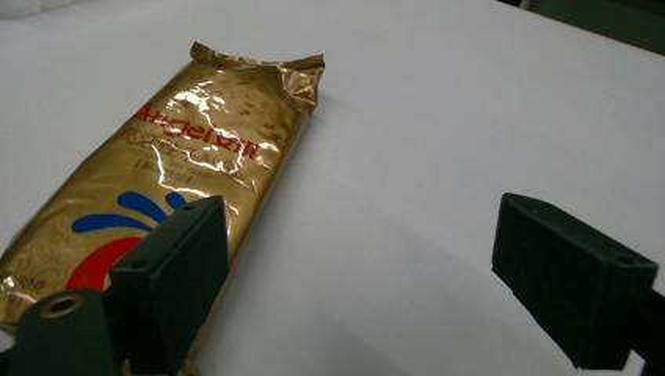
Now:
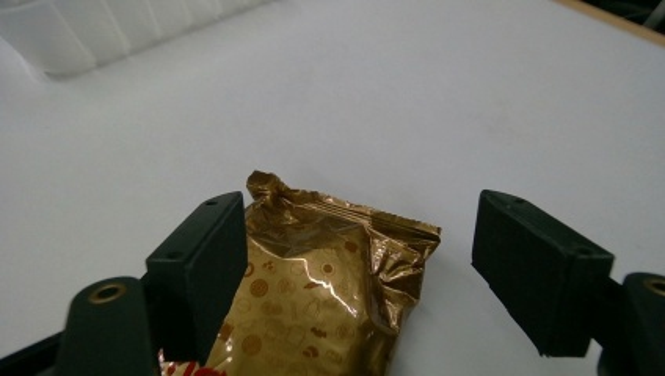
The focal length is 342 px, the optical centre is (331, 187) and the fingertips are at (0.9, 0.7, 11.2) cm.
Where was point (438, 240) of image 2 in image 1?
[323, 65]
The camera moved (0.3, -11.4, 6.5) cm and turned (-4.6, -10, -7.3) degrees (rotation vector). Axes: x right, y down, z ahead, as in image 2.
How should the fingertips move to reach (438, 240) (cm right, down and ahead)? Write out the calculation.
In image 1: (323, 65)
Lens distortion: small
With the camera's turn undone = (323, 65) rotated by (4.6, 10, 7.3) degrees = (402, 35)
Shift in y = 35 - 240 = -205 px
Pixels from centre = 35 - 187 = -152 px
Depth = (focal length * move down - pixels from centre * move ahead) / shift = (342 * (-11.4) - (-152) * 6.5) / (-205) = (-3898.8 - (-988)) / (-205) = -2910.8 / (-205) = 14.2 cm
Right of the camera = (x - centre x) * depth / focal length = (438 - 331) * 14.2 / 342 = 4.4 cm
Down from the camera = (y - centre y) * depth / focal length = (240 - 187) * 14.2 / 342 = 2.2 cm
From the fingertips = (right, down, depth) - fingertips = (4.4, 2.2, 14.2) - (0.9, 0.7, 11.2) = (3.5, 1.5, 3.0) cm
Between the fingers? no
